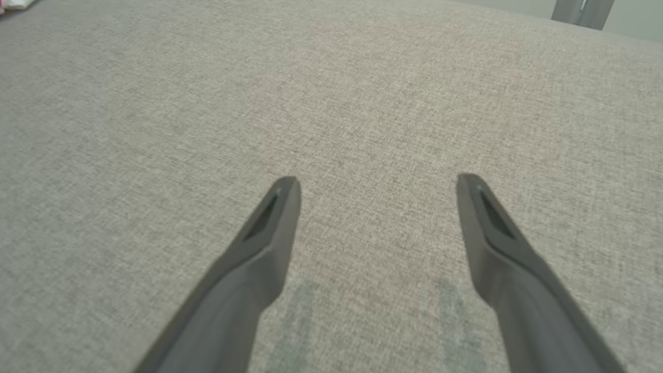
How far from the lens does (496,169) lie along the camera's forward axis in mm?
165

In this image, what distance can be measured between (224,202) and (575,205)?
139 millimetres

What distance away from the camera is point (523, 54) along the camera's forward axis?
235mm

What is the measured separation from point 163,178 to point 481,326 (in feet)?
0.449

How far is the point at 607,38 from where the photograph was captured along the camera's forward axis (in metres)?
0.263

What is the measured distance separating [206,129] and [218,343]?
0.473 ft

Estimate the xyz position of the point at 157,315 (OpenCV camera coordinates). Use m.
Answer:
(-0.056, 0.042, 0.136)

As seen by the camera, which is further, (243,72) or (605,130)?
(243,72)

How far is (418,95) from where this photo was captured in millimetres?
204

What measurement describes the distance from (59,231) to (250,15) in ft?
0.629

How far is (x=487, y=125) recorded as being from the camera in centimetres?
18.4

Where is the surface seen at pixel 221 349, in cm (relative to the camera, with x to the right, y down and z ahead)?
(-1.8, 2.6, 6.8)

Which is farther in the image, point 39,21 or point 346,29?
point 39,21

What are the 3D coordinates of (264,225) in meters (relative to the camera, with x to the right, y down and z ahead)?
(-0.015, 0.009, 0.093)

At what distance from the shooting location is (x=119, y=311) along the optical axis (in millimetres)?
139

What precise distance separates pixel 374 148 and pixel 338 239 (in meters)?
0.050

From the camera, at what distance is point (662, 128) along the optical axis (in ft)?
0.585

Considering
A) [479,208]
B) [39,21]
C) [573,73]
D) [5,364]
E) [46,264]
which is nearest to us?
[479,208]

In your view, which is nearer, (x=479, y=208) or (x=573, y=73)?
(x=479, y=208)

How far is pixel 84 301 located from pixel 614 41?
33.9 cm

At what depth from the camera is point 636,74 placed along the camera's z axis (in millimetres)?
218

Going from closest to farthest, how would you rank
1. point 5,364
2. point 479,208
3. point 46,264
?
point 479,208, point 5,364, point 46,264

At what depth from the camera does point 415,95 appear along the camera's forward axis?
204mm
